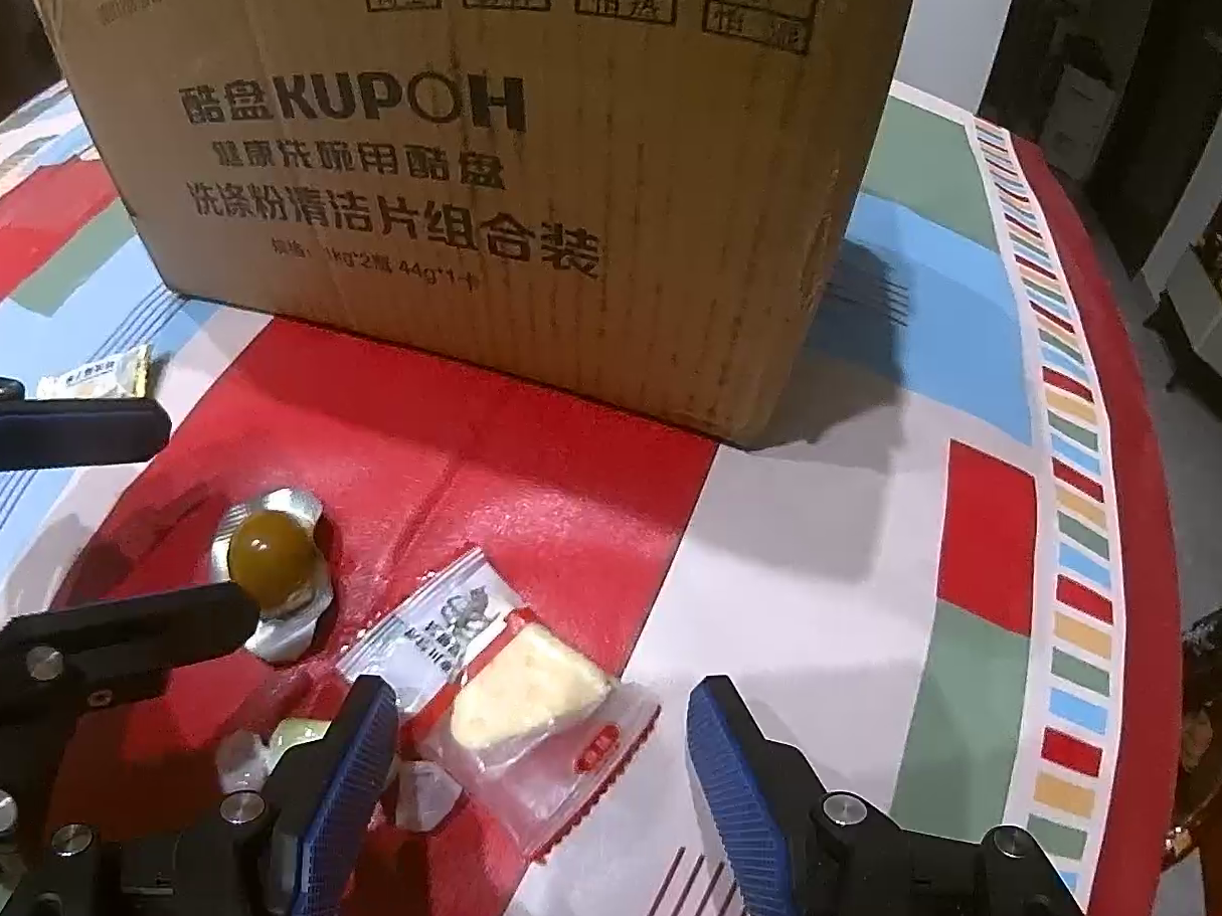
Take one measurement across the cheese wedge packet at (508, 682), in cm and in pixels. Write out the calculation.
Actual size ≈ 3.7 cm
Edges: (437, 763), (552, 633)
Size in the image = √((552 − 437)² + (763 − 633)²) = 174 px
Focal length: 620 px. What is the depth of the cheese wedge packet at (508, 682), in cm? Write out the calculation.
Depth = focal length × actual size ÷ size in the image = 620 × 3.7 ÷ 174 = 13.2 cm
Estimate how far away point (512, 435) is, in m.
0.168
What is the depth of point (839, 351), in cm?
18.4
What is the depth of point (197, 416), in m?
0.178
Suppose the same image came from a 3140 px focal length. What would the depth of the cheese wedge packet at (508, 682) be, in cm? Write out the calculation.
Depth = focal length × actual size ÷ size in the image = 3140 × 3.7 ÷ 174 = 66.8 cm
